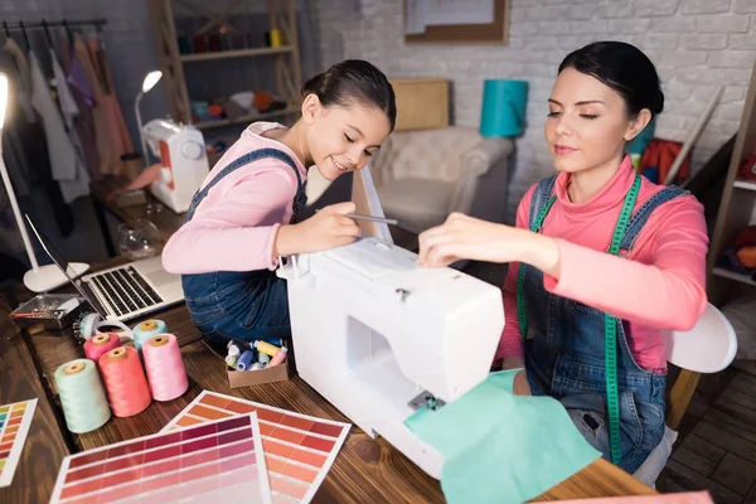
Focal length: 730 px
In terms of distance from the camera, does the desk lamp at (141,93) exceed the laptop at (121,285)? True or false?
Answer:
true
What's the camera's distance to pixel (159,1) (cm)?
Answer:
The camera is 351.5 centimeters from pixel (159,1).
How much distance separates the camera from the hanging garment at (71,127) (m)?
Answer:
It's about 3.256 meters away.
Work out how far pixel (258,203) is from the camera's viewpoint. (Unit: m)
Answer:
Somewhere near 1.428 meters.
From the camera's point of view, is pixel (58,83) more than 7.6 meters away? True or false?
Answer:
false
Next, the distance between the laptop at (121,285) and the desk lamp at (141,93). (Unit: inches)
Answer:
About 34.9 inches.
